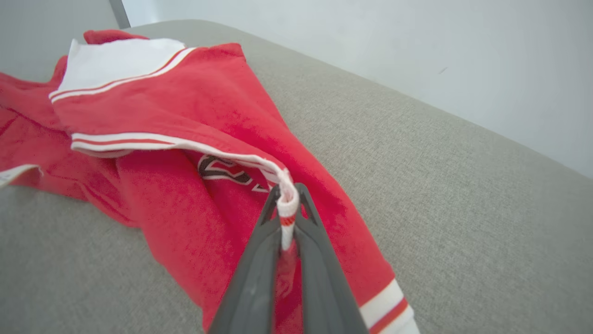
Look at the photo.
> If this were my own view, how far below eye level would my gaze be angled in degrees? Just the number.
45
